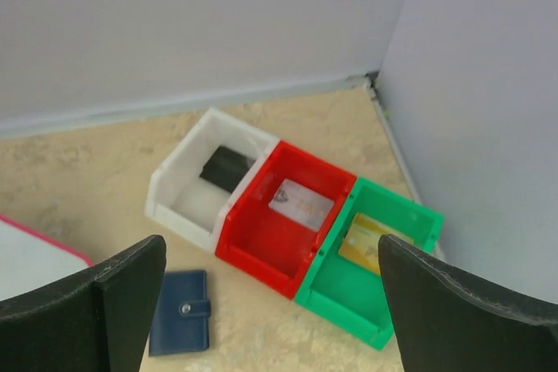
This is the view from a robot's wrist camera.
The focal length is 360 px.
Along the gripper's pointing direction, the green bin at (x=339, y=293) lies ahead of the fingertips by 0.127 m.
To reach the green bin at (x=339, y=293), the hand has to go right.
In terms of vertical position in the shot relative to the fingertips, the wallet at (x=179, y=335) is further down.
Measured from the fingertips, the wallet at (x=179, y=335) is 0.351 m away.
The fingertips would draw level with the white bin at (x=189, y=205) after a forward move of 0.259 m.
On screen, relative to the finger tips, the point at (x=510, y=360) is lower.
